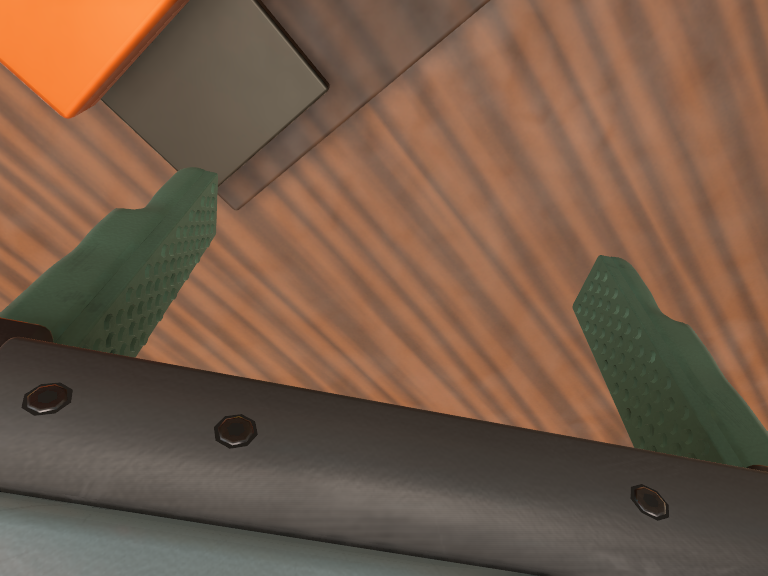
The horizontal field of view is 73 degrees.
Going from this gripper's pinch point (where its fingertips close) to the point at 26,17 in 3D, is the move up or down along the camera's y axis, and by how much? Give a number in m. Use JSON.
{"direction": "up", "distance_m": 0.099}

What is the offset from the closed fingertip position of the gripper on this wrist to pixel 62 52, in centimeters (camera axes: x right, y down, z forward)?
(-14.4, -8.8, 6.9)

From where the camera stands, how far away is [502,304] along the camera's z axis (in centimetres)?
37.8

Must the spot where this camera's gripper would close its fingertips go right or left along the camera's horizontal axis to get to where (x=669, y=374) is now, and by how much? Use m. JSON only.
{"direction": "right", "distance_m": 0.054}

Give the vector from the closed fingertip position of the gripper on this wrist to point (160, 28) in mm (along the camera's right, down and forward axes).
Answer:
(-106, -103, 79)

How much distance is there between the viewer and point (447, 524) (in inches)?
2.16

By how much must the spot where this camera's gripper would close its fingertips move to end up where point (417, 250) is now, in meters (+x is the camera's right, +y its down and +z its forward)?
(0.016, -0.013, 0.201)

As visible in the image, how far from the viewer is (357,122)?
304mm

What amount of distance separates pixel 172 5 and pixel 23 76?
76mm

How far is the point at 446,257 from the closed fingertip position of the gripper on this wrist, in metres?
0.21

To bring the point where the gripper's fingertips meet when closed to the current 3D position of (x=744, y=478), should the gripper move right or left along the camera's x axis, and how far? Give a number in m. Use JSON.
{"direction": "right", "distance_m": 0.042}

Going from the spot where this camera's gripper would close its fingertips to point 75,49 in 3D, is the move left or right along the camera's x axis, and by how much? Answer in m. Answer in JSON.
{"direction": "left", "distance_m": 0.138}

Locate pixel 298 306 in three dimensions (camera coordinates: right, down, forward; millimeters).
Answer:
(-63, 14, 381)

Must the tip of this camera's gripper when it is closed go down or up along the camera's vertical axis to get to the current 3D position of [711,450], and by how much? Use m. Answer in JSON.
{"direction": "down", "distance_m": 0.043}

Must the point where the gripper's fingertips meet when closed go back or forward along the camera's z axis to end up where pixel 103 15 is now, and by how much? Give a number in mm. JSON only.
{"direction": "forward", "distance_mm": 61}

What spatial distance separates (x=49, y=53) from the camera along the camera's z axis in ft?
0.73

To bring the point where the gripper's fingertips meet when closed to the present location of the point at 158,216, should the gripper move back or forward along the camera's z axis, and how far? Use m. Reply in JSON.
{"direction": "back", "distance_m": 0.037}

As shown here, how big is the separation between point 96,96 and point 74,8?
40 mm

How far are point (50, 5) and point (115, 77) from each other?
36 millimetres

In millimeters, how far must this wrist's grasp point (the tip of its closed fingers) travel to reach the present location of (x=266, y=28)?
167
